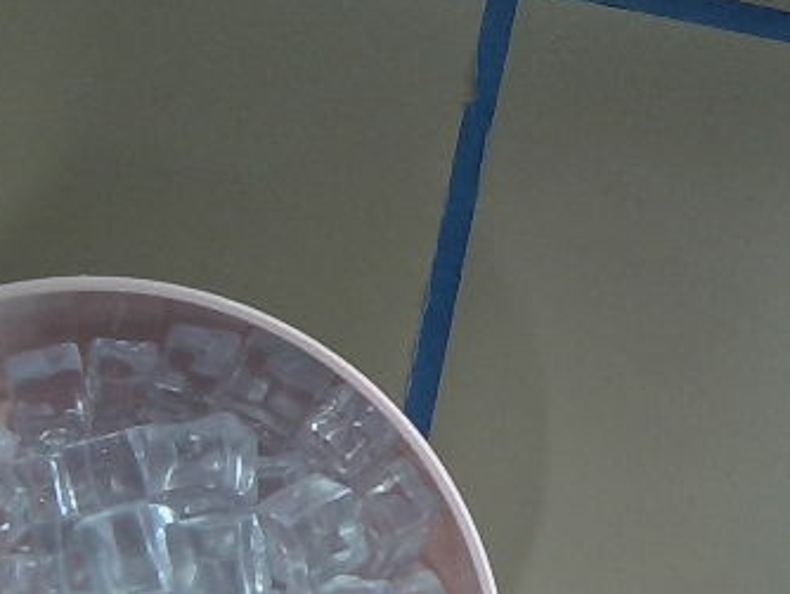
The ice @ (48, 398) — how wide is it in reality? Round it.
2 cm
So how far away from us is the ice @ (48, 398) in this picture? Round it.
31 cm
